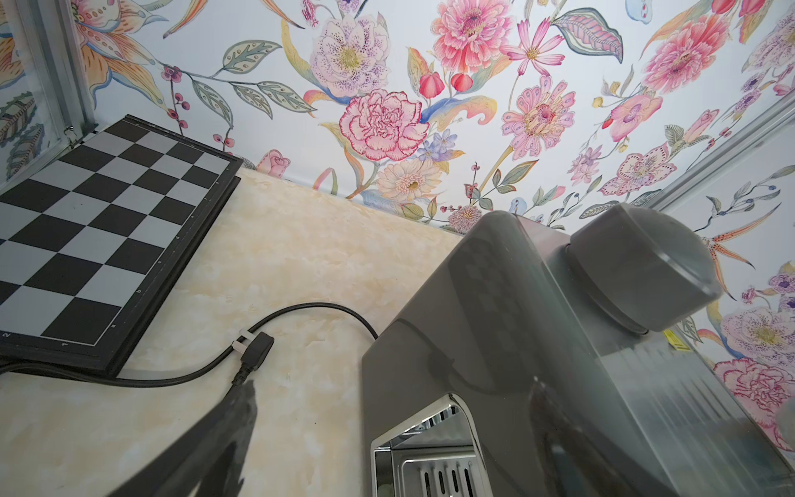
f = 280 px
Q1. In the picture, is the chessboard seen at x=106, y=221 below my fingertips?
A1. No.

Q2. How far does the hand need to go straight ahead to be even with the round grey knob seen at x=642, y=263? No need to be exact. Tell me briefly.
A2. The round grey knob seen at x=642, y=263: 7 cm.

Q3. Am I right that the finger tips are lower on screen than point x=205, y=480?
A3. No.

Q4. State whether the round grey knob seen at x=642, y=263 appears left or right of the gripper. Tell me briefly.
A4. For the round grey knob seen at x=642, y=263, it's right.

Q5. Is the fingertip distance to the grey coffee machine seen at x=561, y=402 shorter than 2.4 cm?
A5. no

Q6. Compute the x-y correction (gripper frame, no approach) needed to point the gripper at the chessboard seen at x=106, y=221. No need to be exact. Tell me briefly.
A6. Move the gripper 30 cm left and 3 cm down.

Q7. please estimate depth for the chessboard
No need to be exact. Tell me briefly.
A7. Depth: 29 cm.

